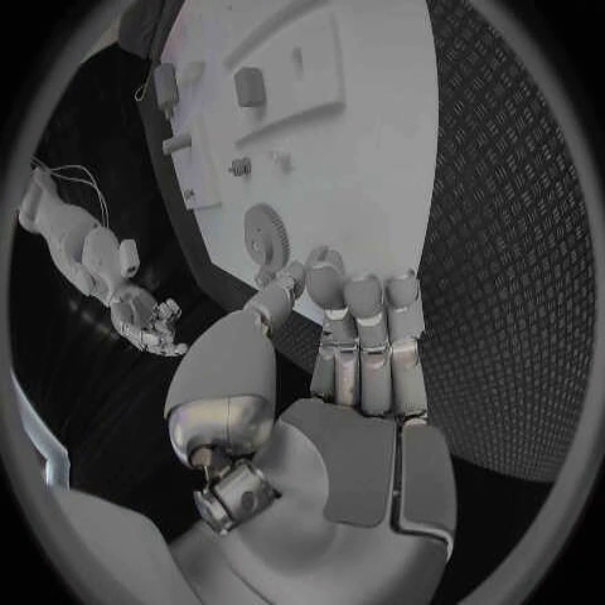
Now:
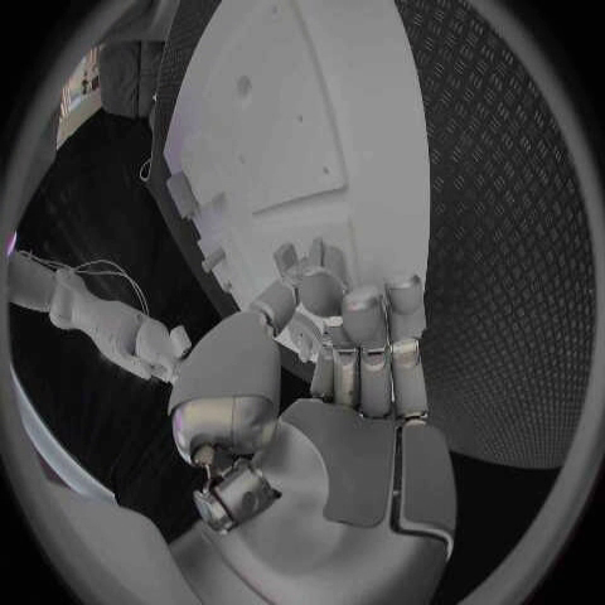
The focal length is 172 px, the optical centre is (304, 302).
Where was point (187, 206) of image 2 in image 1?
[167, 95]
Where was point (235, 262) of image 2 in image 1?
[199, 149]
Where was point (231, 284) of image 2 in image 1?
[193, 192]
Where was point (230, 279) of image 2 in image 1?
[193, 182]
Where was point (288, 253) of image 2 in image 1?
[253, 79]
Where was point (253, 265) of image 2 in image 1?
[218, 146]
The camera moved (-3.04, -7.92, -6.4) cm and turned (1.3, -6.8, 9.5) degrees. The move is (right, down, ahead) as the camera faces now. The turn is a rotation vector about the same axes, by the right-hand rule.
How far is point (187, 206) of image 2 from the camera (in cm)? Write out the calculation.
Same point in image 1: (167, 95)
Lens distortion: too large to triangulate
Depth ≈ 22.0 cm
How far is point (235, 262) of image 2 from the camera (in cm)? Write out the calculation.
Same point in image 1: (199, 149)
Lens distortion: too large to triangulate
Depth ≈ 24.0 cm
